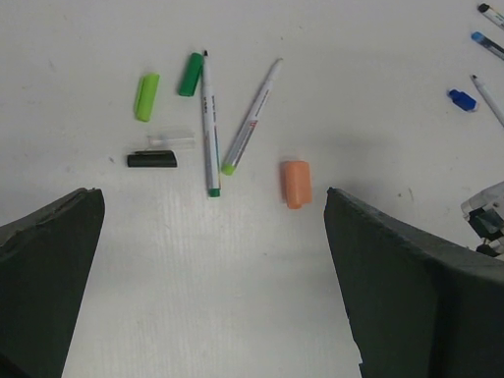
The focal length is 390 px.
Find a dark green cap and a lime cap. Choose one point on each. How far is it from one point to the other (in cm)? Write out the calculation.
Dark green cap: pixel (190, 74), depth ≈ 34.3 cm
Lime cap: pixel (146, 97), depth ≈ 32.6 cm
Offset across the image ≈ 4.3 cm
Depth offset = 34.3 - 32.6 = 1.7 cm
Total distance = sqrt(offset across the image^2 + depth offset^2) = sqrt(4.3^2 + 1.7^2) = 4.6 cm
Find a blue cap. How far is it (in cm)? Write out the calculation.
Position in the image: (461, 98)
Opposite edges: (449, 91), (476, 109)
Span in the image = sqrt((476 - 449)^2 + (109 - 91)^2) = 32 px
Physical span ≈ 3.8 cm
Depth = focal length * physical span / span in the image = 390 * 3.8 / 32 = 46.3 cm
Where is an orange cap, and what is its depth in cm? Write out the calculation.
Position in the image: (295, 183)
Opposite edges: (295, 161), (299, 207)
Span in the image = sqrt((299 - 295)^2 + (207 - 161)^2) = 46 px
Physical span ≈ 4.2 cm
Depth = focal length * physical span / span in the image = 390 * 4.2 / 46 = 35.6 cm
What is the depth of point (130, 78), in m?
0.332
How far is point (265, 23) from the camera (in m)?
0.385
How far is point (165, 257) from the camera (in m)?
0.323
